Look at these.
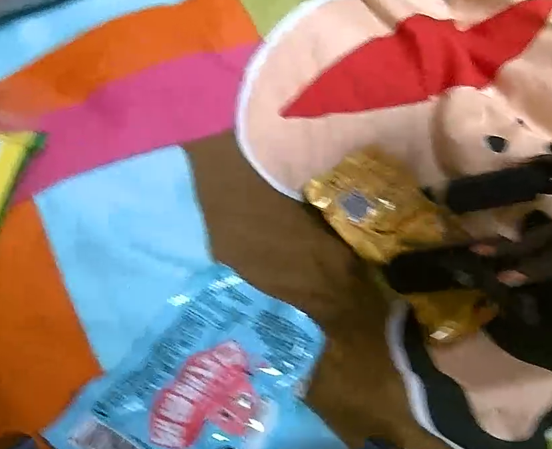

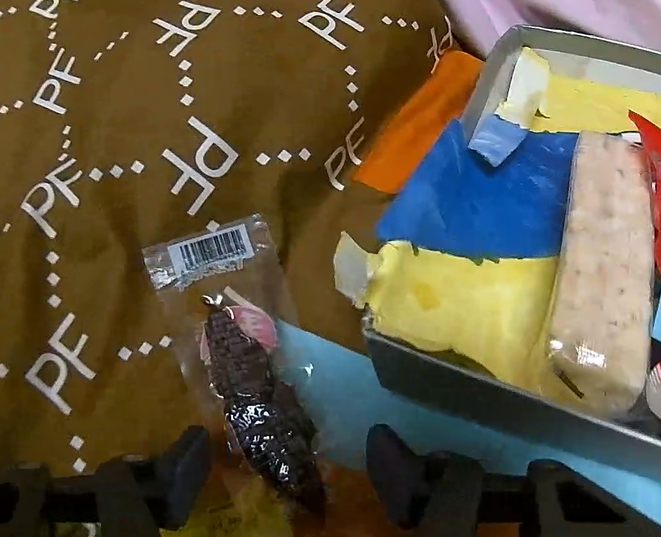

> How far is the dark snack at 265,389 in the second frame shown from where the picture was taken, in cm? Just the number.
15.7
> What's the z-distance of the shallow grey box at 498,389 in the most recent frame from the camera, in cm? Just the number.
12.0
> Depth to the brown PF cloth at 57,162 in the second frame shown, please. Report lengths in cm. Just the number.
18.9
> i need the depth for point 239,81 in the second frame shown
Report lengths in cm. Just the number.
19.0
